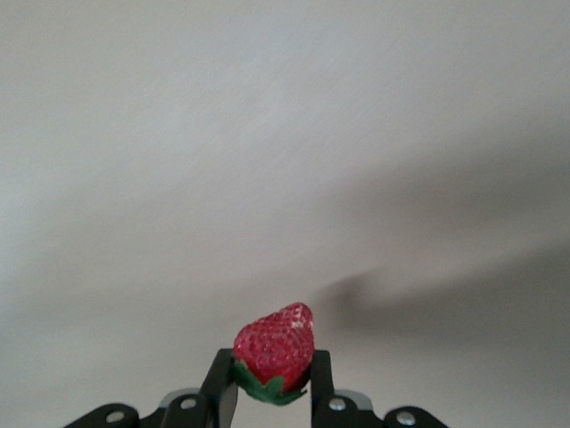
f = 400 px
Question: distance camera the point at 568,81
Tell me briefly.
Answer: Somewhere near 6.7 inches.

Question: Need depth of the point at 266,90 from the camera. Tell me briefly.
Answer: About 8.0 inches.

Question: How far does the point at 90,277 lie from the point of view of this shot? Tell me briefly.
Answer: Close to 9.9 inches.

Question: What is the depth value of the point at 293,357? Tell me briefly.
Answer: Approximately 5.5 inches.

